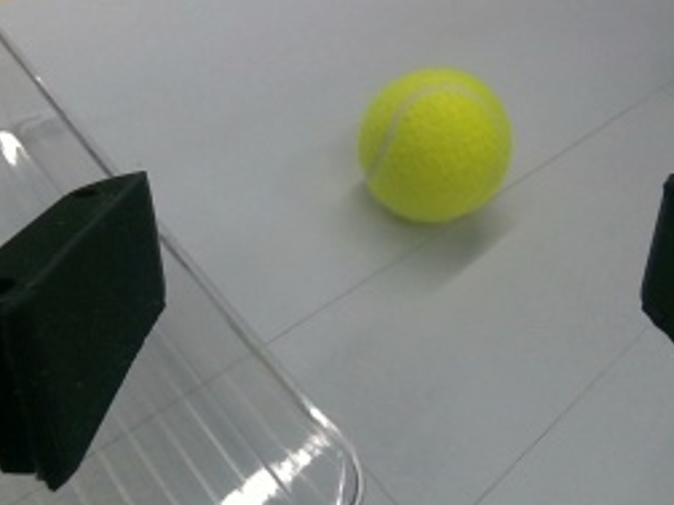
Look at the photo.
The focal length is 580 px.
**Question:** Relative to the camera, is the surface at (44, 73) farther off than the surface at (33, 356)?
**Answer:** Yes.

**Question:** Need the closer of the surface at (367, 468) and the surface at (397, 164) to the camera.
**Answer:** surface at (367, 468)

**Question:** Which would the camera see as farther away: the surface at (196, 110) or the surface at (231, 295)?
**Answer:** surface at (196, 110)

**Question:** What distance is there between the surface at (231, 295) and the surface at (33, 356) (inches)? Digits only.
**Answer:** 6.4

